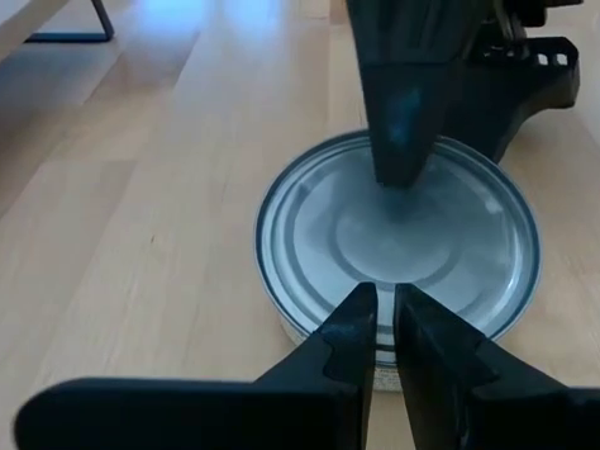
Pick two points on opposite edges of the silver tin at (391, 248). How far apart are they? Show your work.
Actual span ≈ 8.6 cm
Endpoints: (278, 307), (514, 186)
Span in the image = √((514 - 278)² + (307 - 186)²) = 265 px
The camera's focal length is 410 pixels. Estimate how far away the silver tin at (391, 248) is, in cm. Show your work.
Distance from the camera = focal length · actual span / span in the image = 410 · 8.6 / 265 = 13.3 cm
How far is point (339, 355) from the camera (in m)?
0.066
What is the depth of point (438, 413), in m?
0.071
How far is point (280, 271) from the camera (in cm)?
12.6
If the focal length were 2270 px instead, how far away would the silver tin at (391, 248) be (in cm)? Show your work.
Distance from the camera = focal length · actual span / span in the image = 2270 · 8.6 / 265 = 73.7 cm
